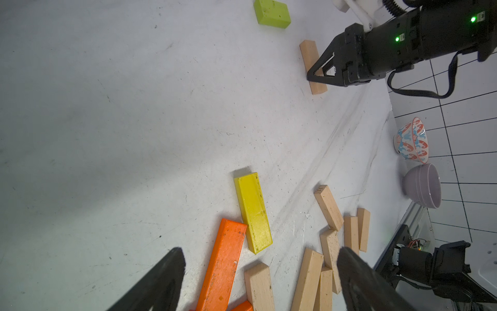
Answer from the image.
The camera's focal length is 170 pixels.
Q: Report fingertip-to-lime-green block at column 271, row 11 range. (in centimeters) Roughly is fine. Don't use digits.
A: thirty-one centimetres
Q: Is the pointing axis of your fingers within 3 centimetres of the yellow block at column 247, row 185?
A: no
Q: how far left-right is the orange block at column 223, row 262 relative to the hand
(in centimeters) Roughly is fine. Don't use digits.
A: left by four centimetres
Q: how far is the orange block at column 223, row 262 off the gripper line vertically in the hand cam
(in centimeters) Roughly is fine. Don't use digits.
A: down by nine centimetres
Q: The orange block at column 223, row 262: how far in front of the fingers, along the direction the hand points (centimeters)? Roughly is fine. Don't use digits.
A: six centimetres
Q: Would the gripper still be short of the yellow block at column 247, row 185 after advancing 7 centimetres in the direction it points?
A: yes
